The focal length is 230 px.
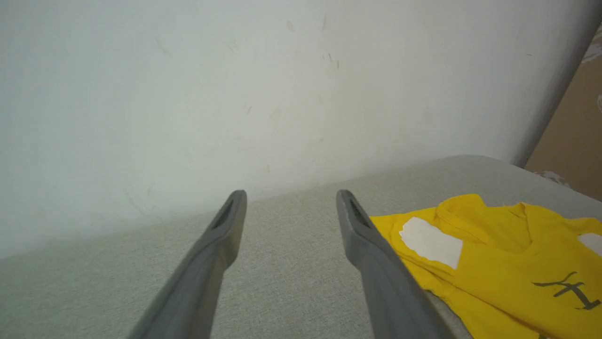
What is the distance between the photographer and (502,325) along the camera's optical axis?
0.179 meters

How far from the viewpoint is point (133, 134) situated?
0.371m

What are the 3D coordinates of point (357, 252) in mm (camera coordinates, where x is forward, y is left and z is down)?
(79, -20, 30)

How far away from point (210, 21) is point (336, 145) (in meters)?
0.335

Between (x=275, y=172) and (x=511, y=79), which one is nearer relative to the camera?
(x=275, y=172)

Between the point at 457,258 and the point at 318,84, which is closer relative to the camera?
the point at 457,258

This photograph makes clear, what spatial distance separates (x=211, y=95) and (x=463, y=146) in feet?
2.442

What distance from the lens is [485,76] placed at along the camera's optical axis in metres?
0.608

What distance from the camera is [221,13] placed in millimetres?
341

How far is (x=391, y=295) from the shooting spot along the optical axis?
0.197ft

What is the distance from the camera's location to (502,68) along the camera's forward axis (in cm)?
62.1

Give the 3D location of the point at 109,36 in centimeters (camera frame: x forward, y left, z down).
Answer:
(30.5, 25.9, -17.4)

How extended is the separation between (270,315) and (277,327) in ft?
0.043

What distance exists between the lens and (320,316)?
0.660ft

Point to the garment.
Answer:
(499, 263)

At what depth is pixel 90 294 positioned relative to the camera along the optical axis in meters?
0.223

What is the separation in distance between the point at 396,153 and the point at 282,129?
332 mm

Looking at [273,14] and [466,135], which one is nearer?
[273,14]
